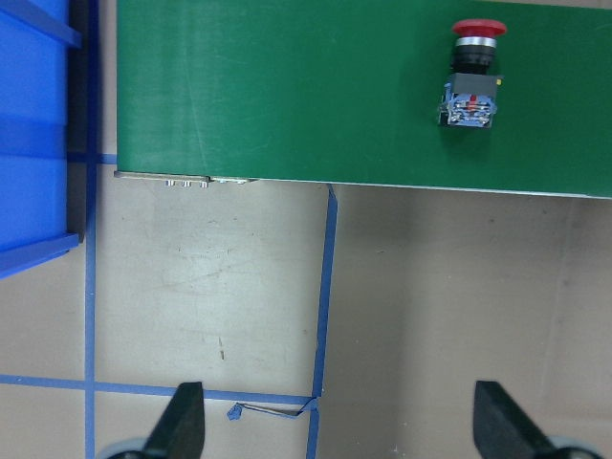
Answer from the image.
end effector tip to the red cap distance (millimetres)	293
the blue bin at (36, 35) left/right from fingers (millimetres; positive means right)	-237
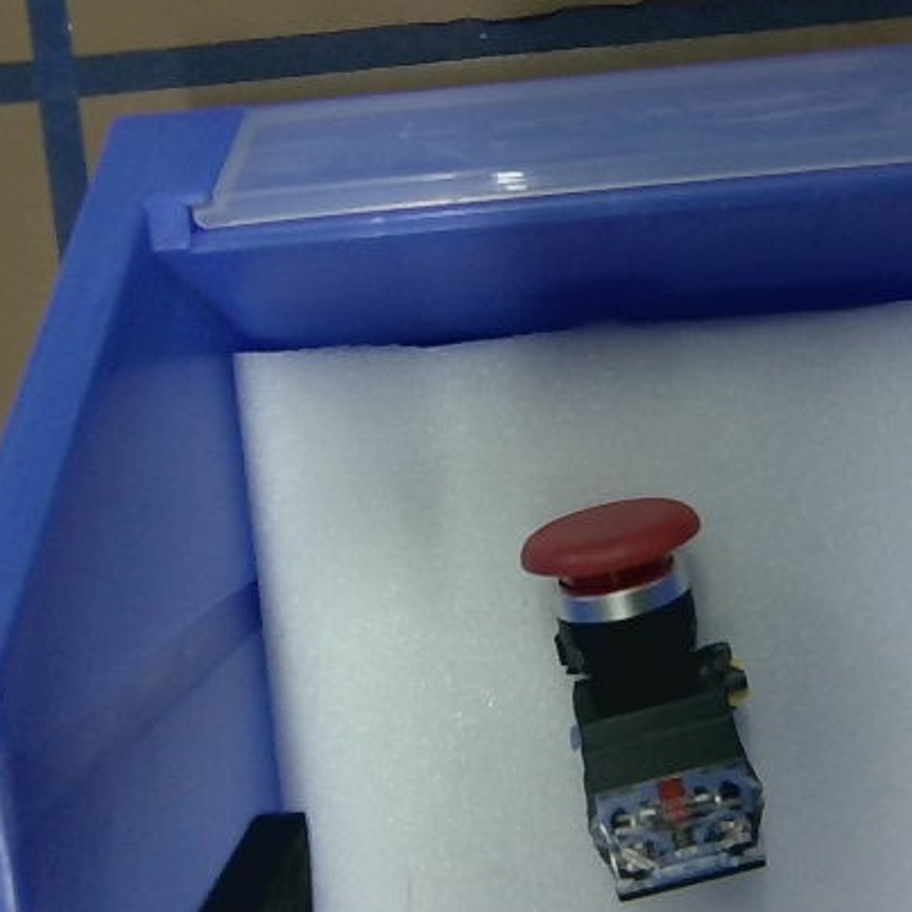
end effector tip to the blue bin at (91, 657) distance (millimetres)	90
the red cap left/right from fingers (millimetres; use signs: + is right)	-4
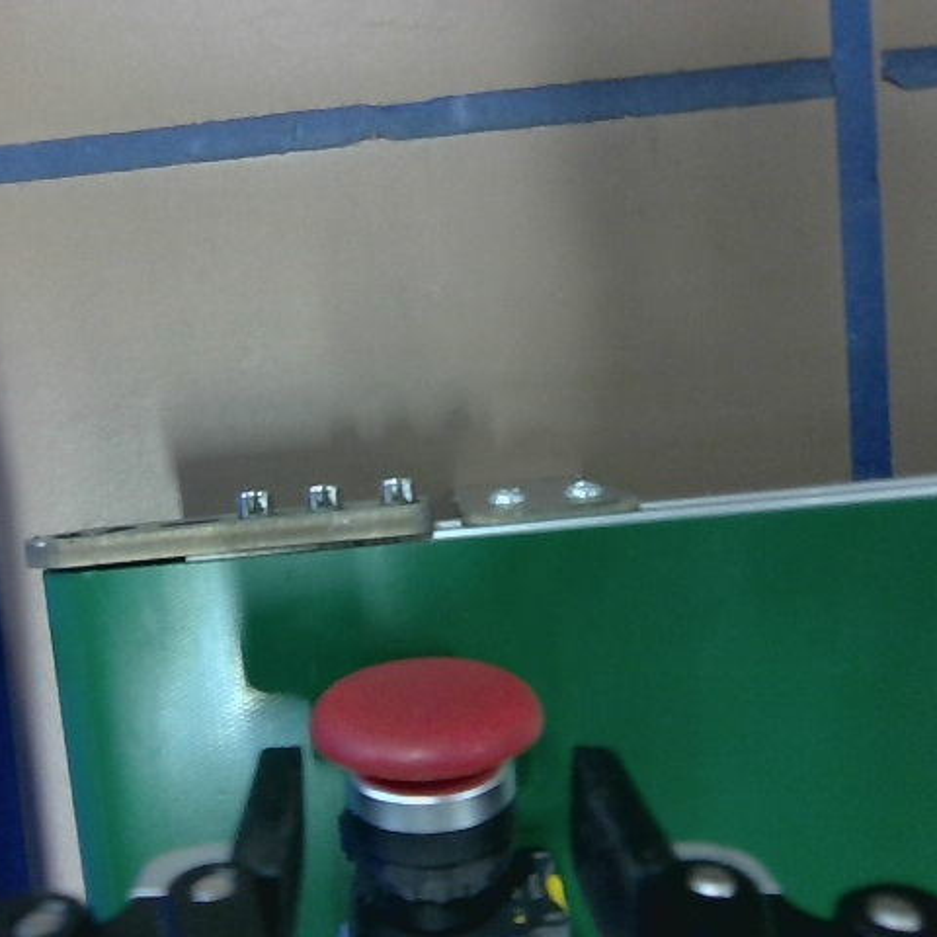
end effector tip to the red-capped button distance (millimetres)	22
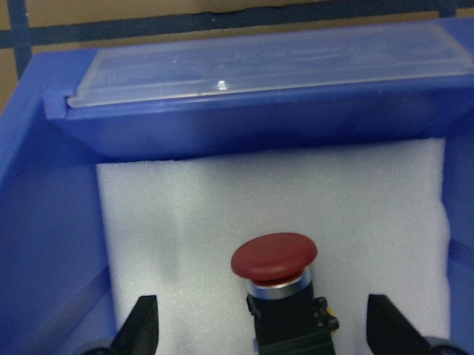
end effector tip to the red-capped button distance (millimetres)	31
